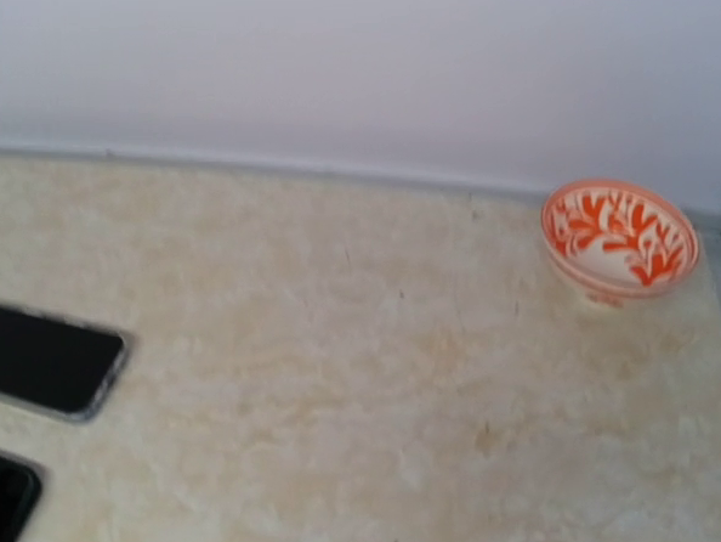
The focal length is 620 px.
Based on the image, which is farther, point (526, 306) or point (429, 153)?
point (429, 153)

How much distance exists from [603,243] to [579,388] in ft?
0.414

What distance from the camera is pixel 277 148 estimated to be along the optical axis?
59.3 cm

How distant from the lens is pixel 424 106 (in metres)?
0.535

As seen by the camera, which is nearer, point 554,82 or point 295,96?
point 554,82

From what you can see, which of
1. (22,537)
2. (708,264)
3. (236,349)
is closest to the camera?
(22,537)

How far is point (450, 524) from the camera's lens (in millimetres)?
334

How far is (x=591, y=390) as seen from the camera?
0.396m

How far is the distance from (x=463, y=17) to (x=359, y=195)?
0.575ft

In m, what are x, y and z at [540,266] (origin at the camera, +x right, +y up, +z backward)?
(0.142, 0.003, -0.479)

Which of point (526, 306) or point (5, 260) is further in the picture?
point (5, 260)

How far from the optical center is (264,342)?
43.2 centimetres

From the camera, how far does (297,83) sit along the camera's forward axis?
0.539 m

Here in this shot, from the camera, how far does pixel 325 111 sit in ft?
1.824

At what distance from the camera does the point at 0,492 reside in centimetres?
33.6

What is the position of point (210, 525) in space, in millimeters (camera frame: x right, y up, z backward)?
(-86, -146, -335)

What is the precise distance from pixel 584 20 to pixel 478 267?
214mm

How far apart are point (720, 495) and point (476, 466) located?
0.505ft

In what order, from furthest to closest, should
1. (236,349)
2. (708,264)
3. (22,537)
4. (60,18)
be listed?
(60,18) → (708,264) → (236,349) → (22,537)

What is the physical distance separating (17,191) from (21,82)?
0.392 feet

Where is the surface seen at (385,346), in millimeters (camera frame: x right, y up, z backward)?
(17, -52, -427)

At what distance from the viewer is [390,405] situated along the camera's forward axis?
39.3 cm

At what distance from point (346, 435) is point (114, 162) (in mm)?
391
